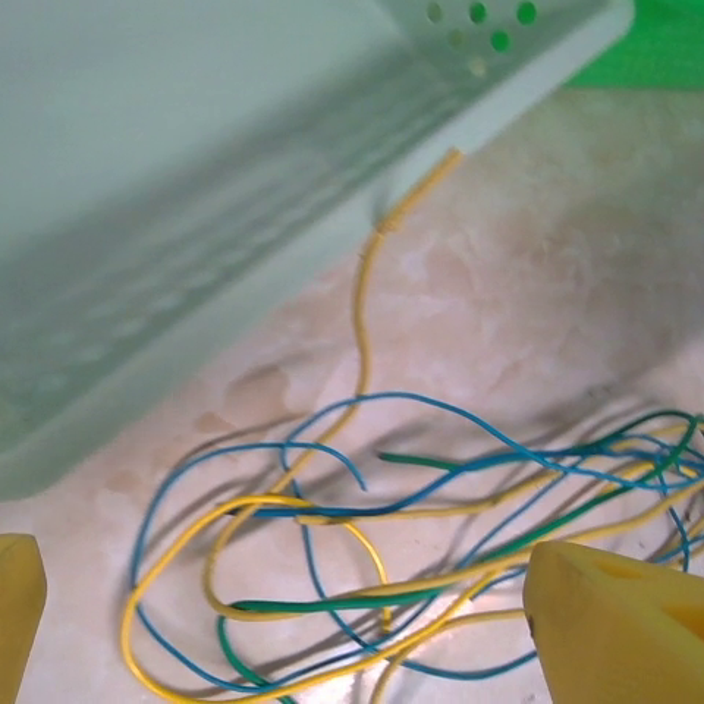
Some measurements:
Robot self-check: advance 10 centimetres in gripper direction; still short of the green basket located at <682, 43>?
Yes
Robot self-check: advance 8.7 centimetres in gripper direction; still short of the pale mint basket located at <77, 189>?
Yes
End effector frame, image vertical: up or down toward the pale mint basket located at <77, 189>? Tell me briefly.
Direction: up.
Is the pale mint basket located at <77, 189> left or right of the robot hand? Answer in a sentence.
Pretty sure it's left.
